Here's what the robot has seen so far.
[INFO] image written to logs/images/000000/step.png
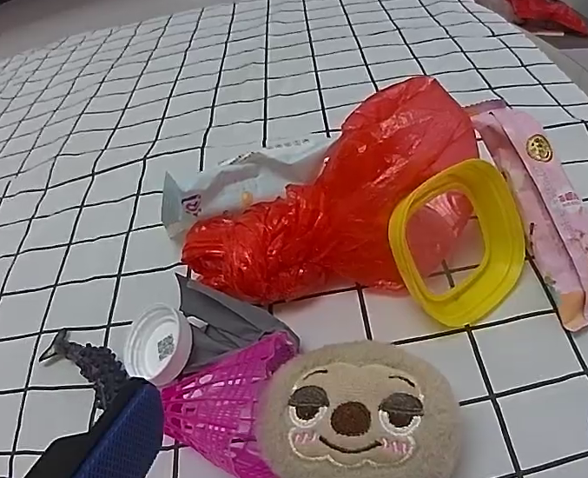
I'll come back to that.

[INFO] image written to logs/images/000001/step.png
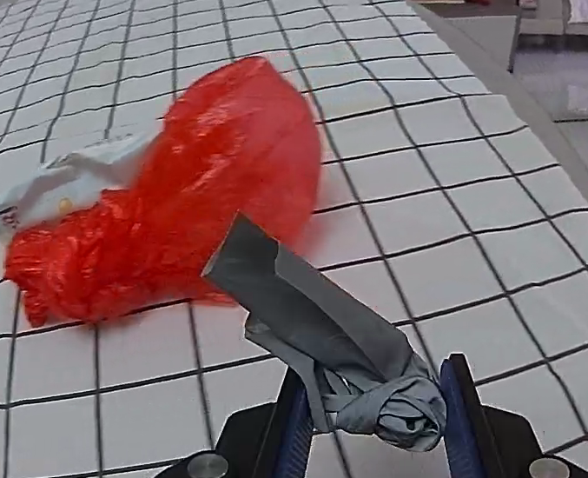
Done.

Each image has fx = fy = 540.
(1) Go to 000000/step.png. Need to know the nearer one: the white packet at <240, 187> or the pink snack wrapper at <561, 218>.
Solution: The pink snack wrapper.
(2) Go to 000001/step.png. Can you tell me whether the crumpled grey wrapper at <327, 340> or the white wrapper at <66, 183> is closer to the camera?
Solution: The crumpled grey wrapper.
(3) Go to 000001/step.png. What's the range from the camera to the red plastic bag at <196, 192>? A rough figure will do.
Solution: ~20cm.
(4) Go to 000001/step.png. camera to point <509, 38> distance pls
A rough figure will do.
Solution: ~136cm.
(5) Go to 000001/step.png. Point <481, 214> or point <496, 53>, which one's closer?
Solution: Point <481, 214>.
